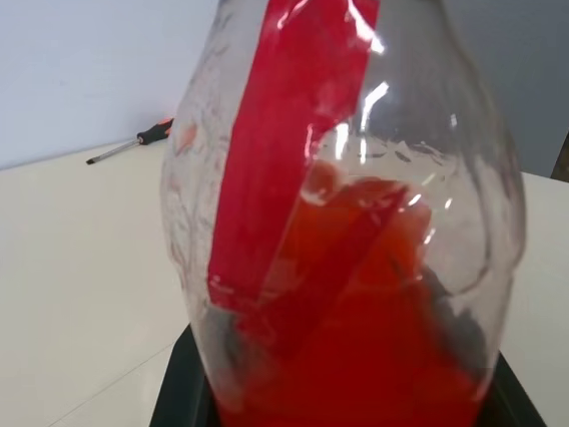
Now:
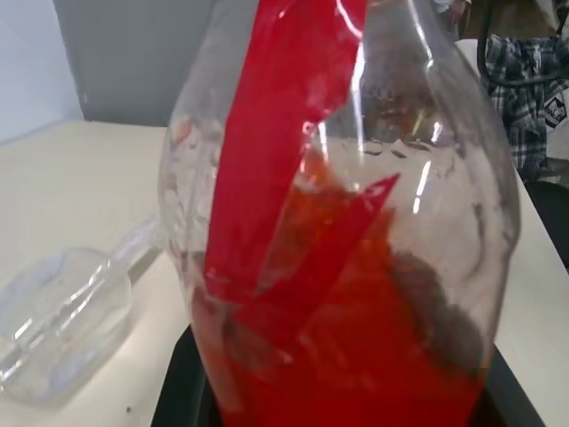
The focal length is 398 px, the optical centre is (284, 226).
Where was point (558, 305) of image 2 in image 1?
out of view
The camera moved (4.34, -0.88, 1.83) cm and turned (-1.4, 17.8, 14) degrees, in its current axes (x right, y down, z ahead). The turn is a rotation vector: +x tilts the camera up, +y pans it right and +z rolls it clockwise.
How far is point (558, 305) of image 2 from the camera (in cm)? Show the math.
In image 1: out of view, so can't triangulate
Estimated depth ≈ 28.3 cm
